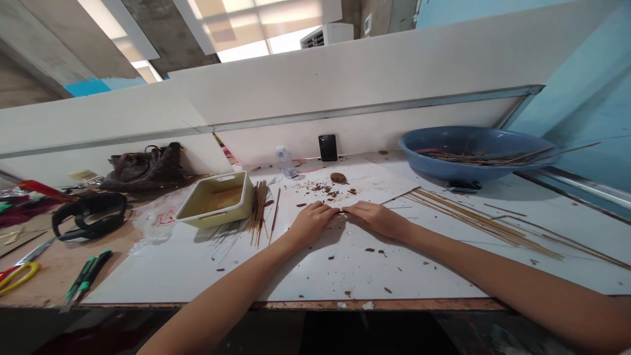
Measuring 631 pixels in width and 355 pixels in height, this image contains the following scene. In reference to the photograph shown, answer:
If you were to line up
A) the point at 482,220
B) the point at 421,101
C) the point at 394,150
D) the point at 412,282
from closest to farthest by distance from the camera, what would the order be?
the point at 412,282 < the point at 482,220 < the point at 421,101 < the point at 394,150

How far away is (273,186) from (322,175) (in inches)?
8.38

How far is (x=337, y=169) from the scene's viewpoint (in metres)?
0.669

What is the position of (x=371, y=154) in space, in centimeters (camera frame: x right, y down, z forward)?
(29.3, -15.2, 75.9)

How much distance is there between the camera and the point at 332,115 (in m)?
0.590

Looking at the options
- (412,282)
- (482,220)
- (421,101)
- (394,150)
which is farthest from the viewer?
(394,150)

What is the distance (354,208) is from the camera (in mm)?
379

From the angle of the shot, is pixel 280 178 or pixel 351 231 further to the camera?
pixel 280 178

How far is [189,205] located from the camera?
549mm

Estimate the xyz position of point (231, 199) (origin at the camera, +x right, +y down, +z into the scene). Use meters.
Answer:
(-0.317, 0.119, 0.604)

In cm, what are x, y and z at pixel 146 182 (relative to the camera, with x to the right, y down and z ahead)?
(-71.9, 2.9, 66.2)

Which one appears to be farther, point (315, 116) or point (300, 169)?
point (300, 169)

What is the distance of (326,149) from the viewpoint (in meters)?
0.696

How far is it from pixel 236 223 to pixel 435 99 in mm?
898

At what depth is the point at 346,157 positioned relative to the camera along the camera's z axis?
0.775m

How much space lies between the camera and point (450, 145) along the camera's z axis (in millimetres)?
639

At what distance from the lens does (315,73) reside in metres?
0.515

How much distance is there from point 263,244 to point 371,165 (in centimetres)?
56.0

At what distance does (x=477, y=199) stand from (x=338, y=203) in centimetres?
40.1

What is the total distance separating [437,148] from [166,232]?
1.108 metres

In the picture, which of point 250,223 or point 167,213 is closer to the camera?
point 250,223

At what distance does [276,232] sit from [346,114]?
0.590 m

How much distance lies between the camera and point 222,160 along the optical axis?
30.45 inches
